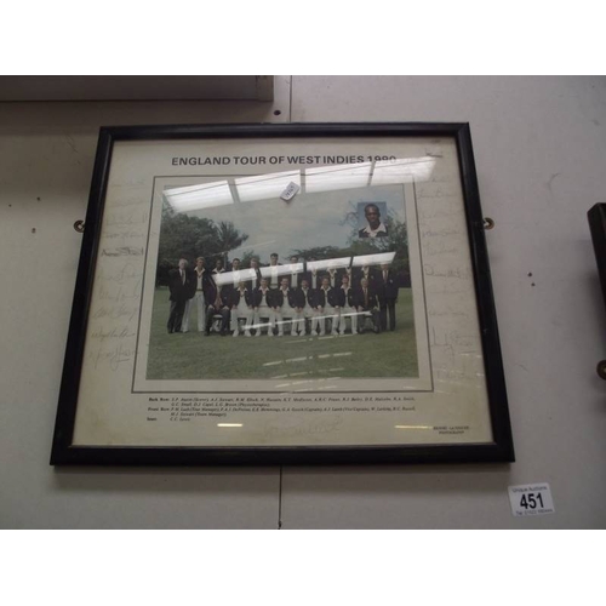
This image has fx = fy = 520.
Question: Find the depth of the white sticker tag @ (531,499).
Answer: 60.4cm

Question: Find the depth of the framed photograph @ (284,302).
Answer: 66.5cm

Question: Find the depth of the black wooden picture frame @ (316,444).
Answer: 60.8cm

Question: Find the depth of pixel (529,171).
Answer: 73.7cm

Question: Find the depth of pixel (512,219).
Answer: 71.4cm

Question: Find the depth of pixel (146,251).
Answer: 68.1cm

